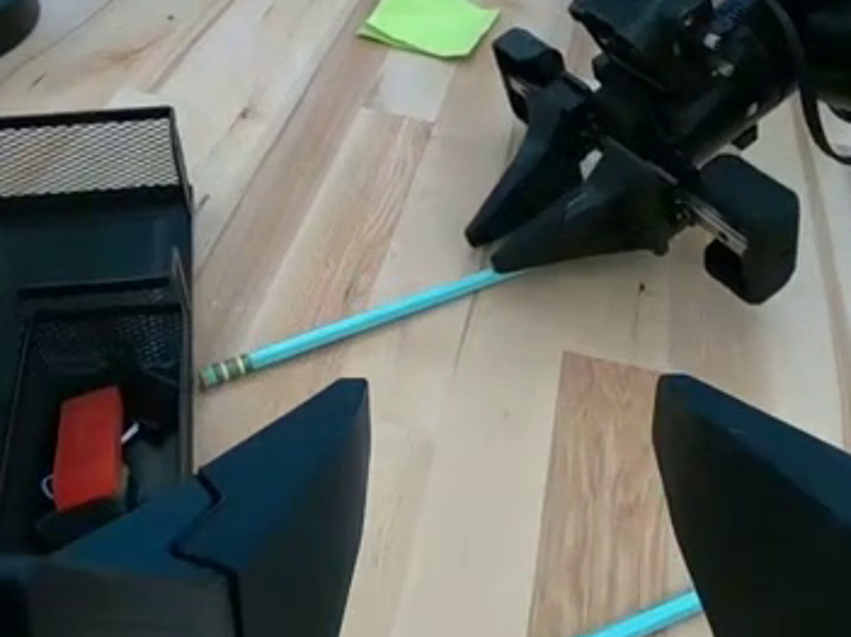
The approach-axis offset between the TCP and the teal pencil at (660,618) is 11.1 centimeters.
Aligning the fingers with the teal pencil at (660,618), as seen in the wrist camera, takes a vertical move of 14.2 centimeters down.
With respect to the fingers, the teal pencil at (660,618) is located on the right.
